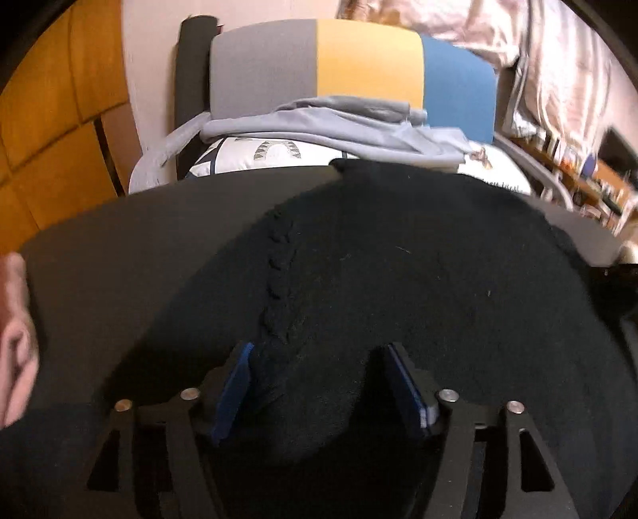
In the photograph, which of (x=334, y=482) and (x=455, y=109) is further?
(x=455, y=109)

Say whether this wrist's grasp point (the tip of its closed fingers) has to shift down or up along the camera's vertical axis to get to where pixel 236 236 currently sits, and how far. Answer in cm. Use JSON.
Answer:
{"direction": "up", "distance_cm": 7.1}

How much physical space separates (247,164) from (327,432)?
0.555 meters

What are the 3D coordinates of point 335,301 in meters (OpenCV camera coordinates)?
(0.010, 0.014, 0.154)

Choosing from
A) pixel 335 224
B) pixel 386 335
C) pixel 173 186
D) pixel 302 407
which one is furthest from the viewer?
pixel 173 186

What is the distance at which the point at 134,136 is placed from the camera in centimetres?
82.8

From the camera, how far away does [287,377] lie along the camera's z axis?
12.2cm

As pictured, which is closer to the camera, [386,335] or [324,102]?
[386,335]

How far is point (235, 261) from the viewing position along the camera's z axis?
6.91 inches

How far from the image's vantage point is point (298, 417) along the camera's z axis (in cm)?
10.8

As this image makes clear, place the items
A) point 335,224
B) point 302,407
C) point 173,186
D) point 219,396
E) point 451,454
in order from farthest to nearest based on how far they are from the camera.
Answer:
point 173,186 → point 335,224 → point 302,407 → point 219,396 → point 451,454

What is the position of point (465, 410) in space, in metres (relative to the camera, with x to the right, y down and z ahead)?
(0.049, 0.044, 0.063)

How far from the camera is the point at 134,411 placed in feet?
0.198

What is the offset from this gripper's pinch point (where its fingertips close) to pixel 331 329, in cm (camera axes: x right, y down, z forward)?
(0.8, -0.6, 1.1)

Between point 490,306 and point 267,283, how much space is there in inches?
6.37

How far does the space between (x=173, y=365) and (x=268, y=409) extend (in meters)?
0.064

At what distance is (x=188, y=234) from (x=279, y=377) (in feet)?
0.506

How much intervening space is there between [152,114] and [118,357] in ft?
4.308

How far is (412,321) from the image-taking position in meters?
0.142

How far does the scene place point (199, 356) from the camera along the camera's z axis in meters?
0.127

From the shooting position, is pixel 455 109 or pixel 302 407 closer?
pixel 302 407

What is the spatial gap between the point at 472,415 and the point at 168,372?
15.3 centimetres

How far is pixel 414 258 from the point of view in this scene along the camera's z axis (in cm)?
17.6

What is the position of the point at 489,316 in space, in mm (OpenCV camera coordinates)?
(120, 26, 141)

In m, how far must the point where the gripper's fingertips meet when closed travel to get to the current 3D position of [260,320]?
0.039

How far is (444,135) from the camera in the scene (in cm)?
59.4

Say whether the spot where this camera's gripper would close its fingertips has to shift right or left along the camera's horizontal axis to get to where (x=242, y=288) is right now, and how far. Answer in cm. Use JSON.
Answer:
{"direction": "left", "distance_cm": 5.2}
